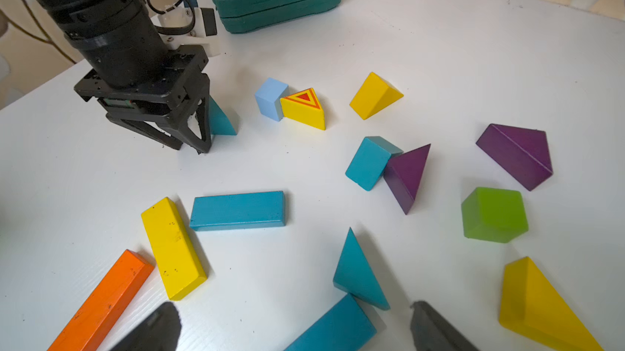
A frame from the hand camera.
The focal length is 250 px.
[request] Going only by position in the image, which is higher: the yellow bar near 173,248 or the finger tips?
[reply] the yellow bar near 173,248
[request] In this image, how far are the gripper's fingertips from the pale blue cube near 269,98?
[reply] about 23.2 cm
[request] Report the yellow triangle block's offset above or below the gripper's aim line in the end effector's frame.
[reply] up 2.6 cm
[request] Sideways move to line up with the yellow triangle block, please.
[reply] right 1.3 cm
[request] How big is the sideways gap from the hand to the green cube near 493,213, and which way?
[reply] right 14.9 cm
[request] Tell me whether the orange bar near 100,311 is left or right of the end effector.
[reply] left
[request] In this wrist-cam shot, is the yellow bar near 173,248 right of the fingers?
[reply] no
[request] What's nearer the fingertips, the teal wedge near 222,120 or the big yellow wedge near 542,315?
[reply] the big yellow wedge
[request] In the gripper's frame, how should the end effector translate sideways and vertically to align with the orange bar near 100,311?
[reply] left 16.4 cm and down 10.5 cm
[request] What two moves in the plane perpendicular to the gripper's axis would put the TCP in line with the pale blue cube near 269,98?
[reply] left 2.6 cm and up 3.4 cm
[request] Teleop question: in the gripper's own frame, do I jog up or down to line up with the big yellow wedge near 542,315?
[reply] down
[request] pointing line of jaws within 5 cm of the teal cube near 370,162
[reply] no
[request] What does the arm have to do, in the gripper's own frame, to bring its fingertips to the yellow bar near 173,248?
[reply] left 10.9 cm, down 7.0 cm and forward 11.4 cm
